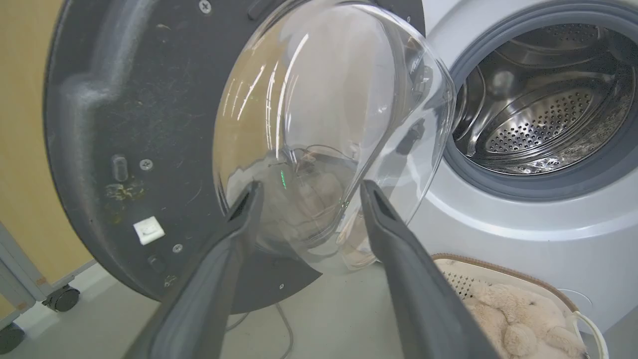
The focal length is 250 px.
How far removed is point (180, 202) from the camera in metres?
0.19

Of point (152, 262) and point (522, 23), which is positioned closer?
point (152, 262)

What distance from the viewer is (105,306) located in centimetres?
61.1

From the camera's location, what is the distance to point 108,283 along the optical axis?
671 millimetres

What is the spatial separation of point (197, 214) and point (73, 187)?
82 millimetres

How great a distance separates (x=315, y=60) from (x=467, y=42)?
361 mm

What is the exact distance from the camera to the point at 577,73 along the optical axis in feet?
2.01

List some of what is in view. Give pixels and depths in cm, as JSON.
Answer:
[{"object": "door", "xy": [124, 125], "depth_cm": 15.0}, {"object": "castor", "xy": [63, 297], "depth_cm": 57.6}]

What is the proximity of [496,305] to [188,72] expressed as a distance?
655 mm

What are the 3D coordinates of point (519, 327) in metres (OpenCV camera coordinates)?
(0.378, 0.290, 0.435)

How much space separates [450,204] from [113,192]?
0.59m

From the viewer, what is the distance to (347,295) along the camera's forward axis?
0.65m

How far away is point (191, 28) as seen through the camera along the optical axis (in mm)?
157

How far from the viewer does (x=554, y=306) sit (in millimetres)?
452

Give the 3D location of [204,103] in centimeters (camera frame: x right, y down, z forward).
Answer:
(-8.4, -5.1, 17.9)

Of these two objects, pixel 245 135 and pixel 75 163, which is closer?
pixel 75 163

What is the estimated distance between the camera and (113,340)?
539mm

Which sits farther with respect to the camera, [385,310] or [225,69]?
[385,310]
